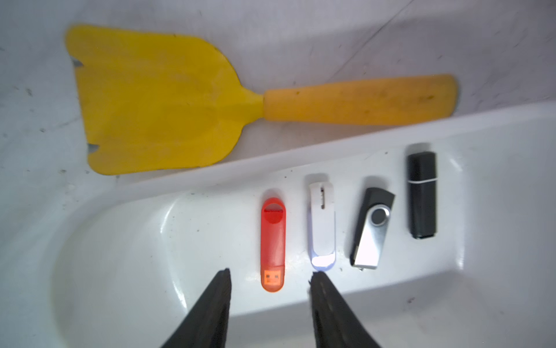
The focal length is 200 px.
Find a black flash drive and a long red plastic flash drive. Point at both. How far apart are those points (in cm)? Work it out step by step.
Black flash drive: at (421, 162), depth ≈ 12.9 cm
Long red plastic flash drive: at (273, 213), depth ≈ 13.3 cm
Difference across the image ≈ 10.3 cm
Depth difference = 13.3 - 12.9 = 0.4 cm
Distance = √(difference across the image² + depth difference²) = √(10.3² + 0.4²) = 10.3 cm
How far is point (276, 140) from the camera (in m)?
0.13
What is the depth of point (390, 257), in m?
0.15
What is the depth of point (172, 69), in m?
0.11
